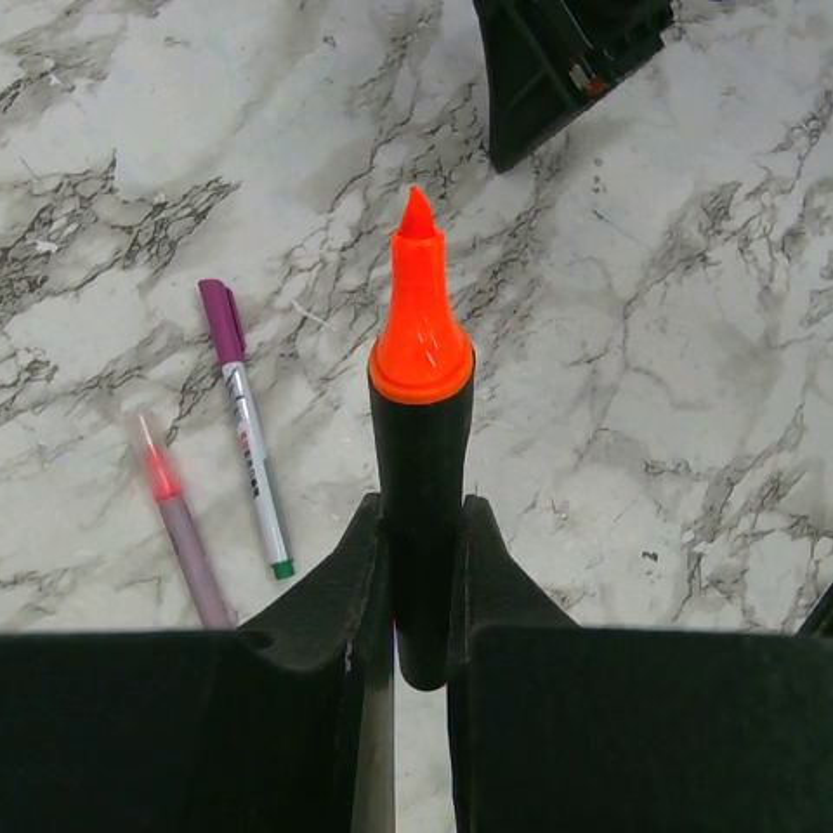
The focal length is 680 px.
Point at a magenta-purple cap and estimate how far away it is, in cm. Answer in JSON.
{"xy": [221, 311], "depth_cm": 31.3}
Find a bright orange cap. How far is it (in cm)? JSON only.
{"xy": [420, 360], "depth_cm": 10.0}
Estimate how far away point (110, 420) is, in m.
0.299
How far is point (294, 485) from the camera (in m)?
0.316
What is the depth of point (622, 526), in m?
0.360
